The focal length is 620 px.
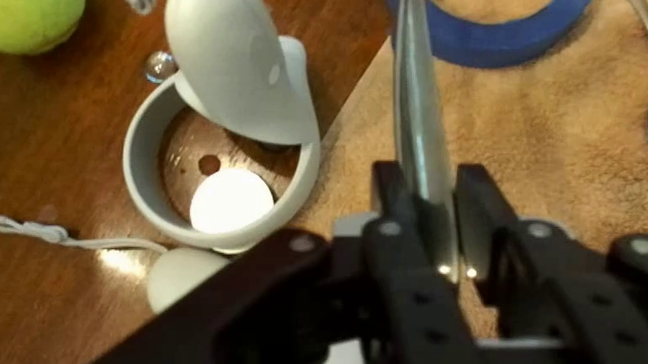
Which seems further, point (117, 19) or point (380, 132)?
point (117, 19)

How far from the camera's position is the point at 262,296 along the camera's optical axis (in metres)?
0.105

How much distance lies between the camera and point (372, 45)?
328 millimetres

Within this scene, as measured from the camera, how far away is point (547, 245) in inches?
4.85

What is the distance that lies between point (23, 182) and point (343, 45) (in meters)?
0.185

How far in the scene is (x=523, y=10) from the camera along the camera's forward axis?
322 mm

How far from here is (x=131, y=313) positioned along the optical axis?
310 mm

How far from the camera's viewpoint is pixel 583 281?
4.10 inches

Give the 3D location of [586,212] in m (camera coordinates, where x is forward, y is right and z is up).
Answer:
(0.303, 0.127, -0.014)

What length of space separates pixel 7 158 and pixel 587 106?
0.304m

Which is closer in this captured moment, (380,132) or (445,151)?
(445,151)

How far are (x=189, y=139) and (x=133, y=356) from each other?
24.1 centimetres

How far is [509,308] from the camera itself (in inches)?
5.11

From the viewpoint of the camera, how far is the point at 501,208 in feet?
0.464

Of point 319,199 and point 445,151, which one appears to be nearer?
point 445,151

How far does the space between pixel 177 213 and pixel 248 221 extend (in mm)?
39

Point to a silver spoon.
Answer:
[416,28]

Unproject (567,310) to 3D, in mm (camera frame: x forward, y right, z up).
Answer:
(96, 37, -19)
